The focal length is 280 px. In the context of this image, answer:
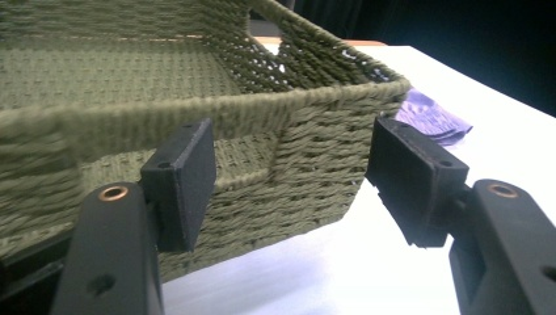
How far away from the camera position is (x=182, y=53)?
1.345 feet

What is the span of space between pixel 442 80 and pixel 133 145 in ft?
2.09

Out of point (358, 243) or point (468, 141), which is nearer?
point (358, 243)

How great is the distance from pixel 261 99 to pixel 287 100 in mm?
13

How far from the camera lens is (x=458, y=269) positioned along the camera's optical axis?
73mm

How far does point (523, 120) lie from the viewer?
19.41 inches

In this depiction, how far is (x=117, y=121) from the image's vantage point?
0.09m

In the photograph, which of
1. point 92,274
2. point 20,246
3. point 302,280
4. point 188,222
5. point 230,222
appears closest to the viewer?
point 92,274

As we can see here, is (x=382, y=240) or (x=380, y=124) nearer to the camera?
(x=380, y=124)

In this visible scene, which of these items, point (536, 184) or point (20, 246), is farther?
point (536, 184)

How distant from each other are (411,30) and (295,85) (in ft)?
3.97

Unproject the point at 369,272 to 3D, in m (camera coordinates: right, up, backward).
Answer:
(0.064, -0.080, -0.195)

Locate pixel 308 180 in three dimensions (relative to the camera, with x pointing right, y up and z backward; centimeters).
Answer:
(2.0, -1.4, -17.5)

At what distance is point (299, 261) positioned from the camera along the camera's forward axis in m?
0.19

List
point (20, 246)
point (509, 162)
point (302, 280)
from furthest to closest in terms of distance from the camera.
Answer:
1. point (509, 162)
2. point (302, 280)
3. point (20, 246)

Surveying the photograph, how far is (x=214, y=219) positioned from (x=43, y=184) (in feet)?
0.26

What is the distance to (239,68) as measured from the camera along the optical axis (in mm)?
358

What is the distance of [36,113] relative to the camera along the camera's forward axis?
0.255 feet

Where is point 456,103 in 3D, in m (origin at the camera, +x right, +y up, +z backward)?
(0.316, 0.095, -0.495)

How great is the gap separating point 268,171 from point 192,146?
7.2 centimetres

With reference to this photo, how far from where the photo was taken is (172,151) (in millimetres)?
79

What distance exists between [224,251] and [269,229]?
31 mm

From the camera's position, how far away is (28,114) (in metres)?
0.08
